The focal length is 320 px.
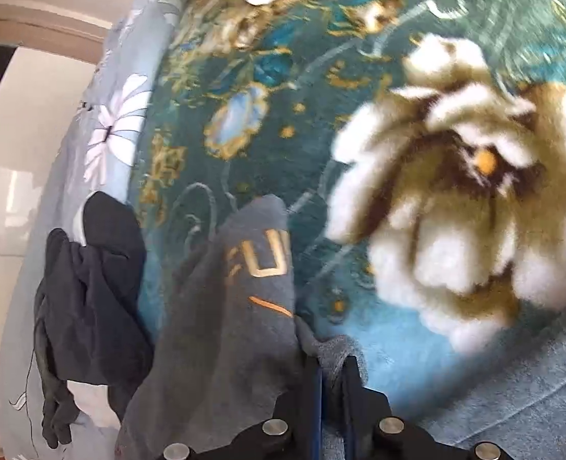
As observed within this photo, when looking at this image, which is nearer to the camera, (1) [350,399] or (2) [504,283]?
(1) [350,399]

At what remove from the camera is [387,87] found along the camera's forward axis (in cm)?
15.9

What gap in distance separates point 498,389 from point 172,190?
31.5 cm

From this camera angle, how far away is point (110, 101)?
456mm

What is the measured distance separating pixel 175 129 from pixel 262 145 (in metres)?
0.165

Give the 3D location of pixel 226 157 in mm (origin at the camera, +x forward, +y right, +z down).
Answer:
(252, -47, -60)

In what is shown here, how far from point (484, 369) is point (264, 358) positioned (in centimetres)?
9.7

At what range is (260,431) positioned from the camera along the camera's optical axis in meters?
0.069

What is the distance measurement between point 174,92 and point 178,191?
156 millimetres

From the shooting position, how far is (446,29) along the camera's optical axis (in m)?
0.136

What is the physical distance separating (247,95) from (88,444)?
59.7 cm

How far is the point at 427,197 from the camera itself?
135mm

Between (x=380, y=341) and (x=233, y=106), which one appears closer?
(x=380, y=341)

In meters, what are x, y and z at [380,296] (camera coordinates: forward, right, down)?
(0.143, 0.046, 0.031)

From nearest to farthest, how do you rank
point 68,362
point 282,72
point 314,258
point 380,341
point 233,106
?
point 380,341, point 314,258, point 282,72, point 233,106, point 68,362

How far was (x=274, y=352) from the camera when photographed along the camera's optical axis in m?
0.131

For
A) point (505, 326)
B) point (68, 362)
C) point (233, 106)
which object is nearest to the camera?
point (505, 326)

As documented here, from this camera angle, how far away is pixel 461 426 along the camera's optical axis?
0.320 ft

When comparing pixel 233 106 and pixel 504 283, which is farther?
pixel 233 106

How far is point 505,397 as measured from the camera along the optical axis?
0.292 feet

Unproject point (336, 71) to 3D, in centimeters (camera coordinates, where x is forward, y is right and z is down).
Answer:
(18.6, 3.1, -10.6)

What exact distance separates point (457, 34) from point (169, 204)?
11.43 inches

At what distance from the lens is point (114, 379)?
0.284m
